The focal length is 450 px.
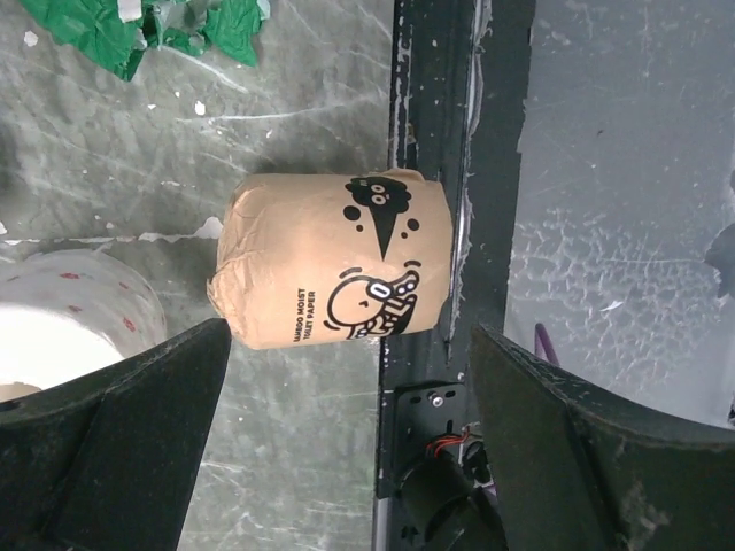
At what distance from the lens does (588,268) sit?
43.6cm

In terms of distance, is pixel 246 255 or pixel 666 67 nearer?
pixel 246 255

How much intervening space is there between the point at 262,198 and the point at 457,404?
27.9cm

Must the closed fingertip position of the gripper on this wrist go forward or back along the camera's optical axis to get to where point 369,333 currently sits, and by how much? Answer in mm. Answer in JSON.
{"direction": "forward", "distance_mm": 130}

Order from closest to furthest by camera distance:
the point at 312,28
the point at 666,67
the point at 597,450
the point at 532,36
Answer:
the point at 597,450 → the point at 312,28 → the point at 532,36 → the point at 666,67

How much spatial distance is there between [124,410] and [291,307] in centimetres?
16.0

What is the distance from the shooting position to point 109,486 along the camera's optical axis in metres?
0.08

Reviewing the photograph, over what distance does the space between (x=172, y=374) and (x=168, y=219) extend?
227mm

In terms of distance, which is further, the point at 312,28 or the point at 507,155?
the point at 507,155

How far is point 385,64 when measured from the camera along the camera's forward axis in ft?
1.06

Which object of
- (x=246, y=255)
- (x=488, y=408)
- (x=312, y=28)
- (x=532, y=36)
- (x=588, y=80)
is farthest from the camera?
(x=588, y=80)

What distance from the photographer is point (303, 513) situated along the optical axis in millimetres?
404

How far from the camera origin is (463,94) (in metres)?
0.35

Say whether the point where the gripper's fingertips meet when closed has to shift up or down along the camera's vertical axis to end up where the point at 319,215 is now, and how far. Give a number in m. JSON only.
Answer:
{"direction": "up", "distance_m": 0.053}

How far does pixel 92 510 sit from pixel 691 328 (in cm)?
61.1

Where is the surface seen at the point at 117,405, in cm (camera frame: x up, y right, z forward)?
(-2.3, -4.4, 8.0)

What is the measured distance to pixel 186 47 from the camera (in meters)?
0.27

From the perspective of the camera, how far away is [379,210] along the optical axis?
0.25 meters

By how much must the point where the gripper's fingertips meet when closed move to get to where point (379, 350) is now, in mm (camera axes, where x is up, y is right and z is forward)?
(-43, 10, 238)

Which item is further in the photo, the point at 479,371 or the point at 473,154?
the point at 473,154

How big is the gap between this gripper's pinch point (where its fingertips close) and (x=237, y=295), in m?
0.11

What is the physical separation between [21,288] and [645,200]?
501 mm

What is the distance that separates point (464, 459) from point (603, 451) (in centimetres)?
39.8

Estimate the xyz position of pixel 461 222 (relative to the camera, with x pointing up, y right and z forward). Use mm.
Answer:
(47, 79, 374)

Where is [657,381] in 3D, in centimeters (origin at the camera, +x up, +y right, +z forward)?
(-12.0, 33.8, 51.7)

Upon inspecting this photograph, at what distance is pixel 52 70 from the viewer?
0.26 m

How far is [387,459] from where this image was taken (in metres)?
0.42
